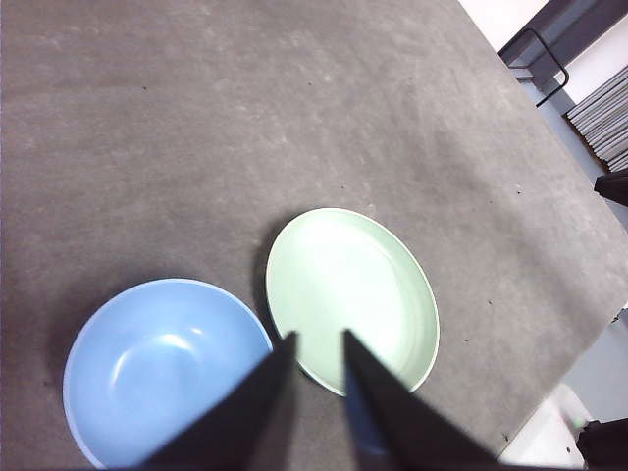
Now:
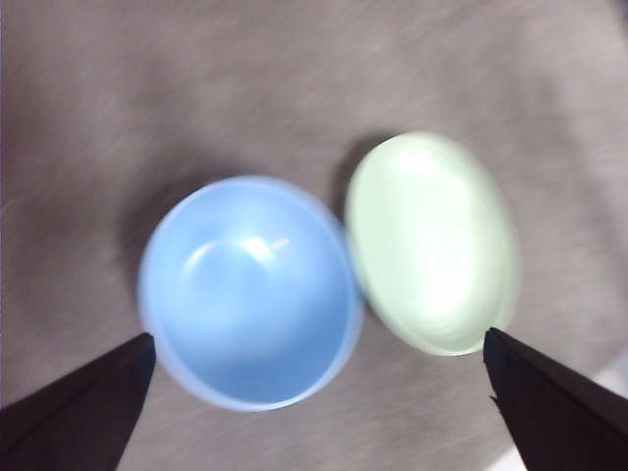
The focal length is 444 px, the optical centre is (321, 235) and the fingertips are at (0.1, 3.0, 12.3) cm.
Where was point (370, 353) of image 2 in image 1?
[312, 417]
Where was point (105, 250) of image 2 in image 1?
[41, 371]
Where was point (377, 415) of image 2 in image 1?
out of view
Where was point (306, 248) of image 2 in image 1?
[226, 331]
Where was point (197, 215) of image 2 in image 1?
[114, 323]
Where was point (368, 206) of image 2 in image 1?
[288, 280]
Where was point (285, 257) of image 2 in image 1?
[208, 344]
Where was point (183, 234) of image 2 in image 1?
[103, 344]
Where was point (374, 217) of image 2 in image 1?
[295, 289]
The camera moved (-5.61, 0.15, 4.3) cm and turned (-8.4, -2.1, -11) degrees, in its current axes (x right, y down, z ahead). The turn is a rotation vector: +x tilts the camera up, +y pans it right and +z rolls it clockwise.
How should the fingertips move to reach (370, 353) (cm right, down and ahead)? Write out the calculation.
Same point in image 1: (312, 417)
Lens distortion: small
With the camera's turn undone = (312, 417) rotated by (8.4, 2.1, 11) degrees = (301, 342)
Parallax in x = 301 - 370 = -69 px
Pixels from centre = 301 - 321 = -20 px
Depth = (focal length * move right - pixels from centre * move ahead) / parallax = (444 * (-5.61) - (-20) * 4.3) / (-69) = (-2490.84 - (-86)) / (-69) = -2404.84 / (-69) = 34.9 cm
Right of the camera = (x - centre x) * depth / focal length = (370 - 321) * 34.9 / 444 = 3.9 cm
Down from the camera = (y - centre y) * depth / focal length = (353 - 235) * 34.9 / 444 = 9.3 cm
From the fingertips = (right, down, depth) - fingertips = (3.9, 9.3, 34.9) - (0.1, 3.0, 12.3) = (3.8, 6.3, 22.6) cm
If I closed now, would that point be between the fingertips? no
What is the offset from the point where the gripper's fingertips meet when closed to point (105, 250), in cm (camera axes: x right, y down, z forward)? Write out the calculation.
Same point in image 1: (41, 371)
Lens distortion: small
With the camera's turn undone = (41, 371) rotated by (8.4, 2.1, 11) degrees = (56, 249)
Parallax in x = 56 - 105 = -49 px
Pixels from centre = 56 - 321 = -265 px
Depth = (focal length * move right - pixels from centre * move ahead) / parallax = (444 * (-5.61) - (-265) * 4.3) / (-49) = (-2490.84 - (-1139.5)) / (-49) = -1351.34 / (-49) = 27.6 cm
Right of the camera = (x - centre x) * depth / focal length = (105 - 321) * 27.6 / 444 = -13.4 cm
Down from the camera = (y - centre y) * depth / focal length = (250 - 235) * 27.6 / 444 = 0.9 cm
From the fingertips = (right, down, depth) - fingertips = (-13.4, 0.9, 27.6) - (0.1, 3.0, 12.3) = (-13.5, -2.1, 15.3) cm
If I closed now, would that point be between the fingertips? no
